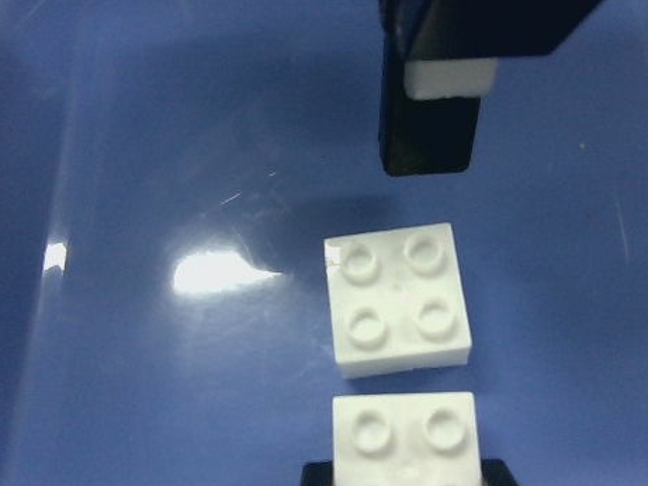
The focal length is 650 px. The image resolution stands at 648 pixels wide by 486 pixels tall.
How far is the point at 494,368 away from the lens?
0.16 metres

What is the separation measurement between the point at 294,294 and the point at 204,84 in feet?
0.25

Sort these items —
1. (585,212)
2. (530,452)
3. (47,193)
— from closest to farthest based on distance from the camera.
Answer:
(530,452), (585,212), (47,193)

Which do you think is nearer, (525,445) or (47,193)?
(525,445)

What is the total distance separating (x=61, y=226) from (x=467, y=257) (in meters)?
0.12

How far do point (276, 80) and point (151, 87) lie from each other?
0.04 metres

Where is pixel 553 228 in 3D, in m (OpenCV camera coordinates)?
(0.063, -0.004, 0.177)

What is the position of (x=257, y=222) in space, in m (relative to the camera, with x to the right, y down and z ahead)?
(-0.019, -0.006, 0.189)

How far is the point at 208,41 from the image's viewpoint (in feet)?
0.71

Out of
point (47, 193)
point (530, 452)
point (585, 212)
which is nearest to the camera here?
point (530, 452)

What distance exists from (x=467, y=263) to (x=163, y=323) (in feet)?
0.28

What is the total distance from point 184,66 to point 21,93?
0.161ft

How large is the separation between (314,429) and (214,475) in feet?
0.09

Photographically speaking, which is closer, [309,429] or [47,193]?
[309,429]

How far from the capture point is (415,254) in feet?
0.51

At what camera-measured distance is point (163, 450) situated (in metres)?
0.17

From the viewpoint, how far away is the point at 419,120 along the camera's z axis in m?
0.15

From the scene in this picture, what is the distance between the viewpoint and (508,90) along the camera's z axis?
196mm

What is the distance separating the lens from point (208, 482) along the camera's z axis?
0.532ft

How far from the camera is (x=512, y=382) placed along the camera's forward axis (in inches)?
6.37

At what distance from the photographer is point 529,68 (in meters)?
0.20

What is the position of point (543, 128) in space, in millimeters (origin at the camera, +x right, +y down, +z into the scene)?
(64, -33, 189)

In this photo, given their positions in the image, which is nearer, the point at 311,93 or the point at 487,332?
the point at 487,332
